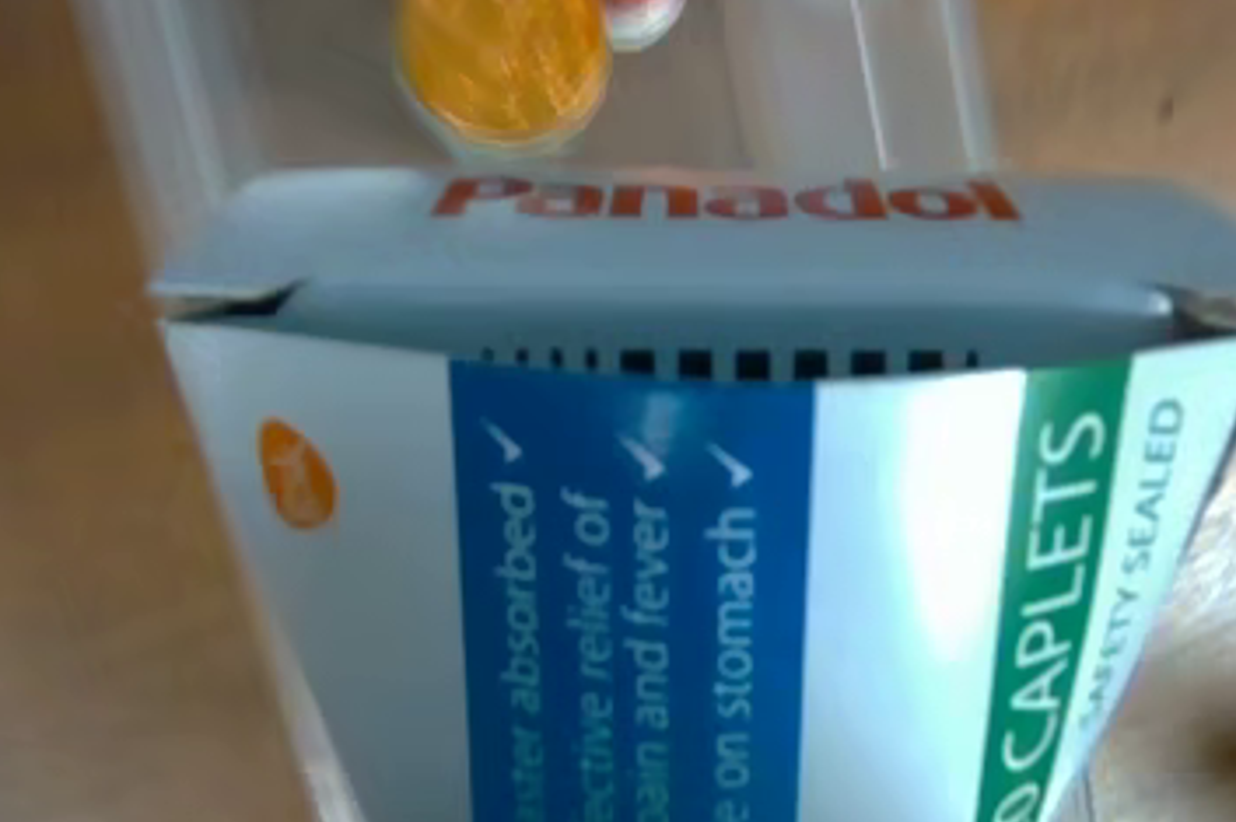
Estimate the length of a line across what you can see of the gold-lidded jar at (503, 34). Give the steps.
Real size ≈ 4.0 cm
Edges: (397, 34), (603, 34)
Size in the image = 603 - 397 = 206 px
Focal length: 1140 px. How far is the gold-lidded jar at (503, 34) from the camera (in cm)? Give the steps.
Depth = focal length * real size / size in the image = 1140 * 4.0 / 206 = 22.1 cm
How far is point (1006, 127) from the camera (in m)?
0.31
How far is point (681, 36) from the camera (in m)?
0.28
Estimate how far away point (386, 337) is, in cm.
5.2
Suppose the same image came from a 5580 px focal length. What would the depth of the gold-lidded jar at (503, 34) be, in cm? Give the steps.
Depth = focal length * real size / size in the image = 5580 * 4.0 / 206 = 108.3 cm
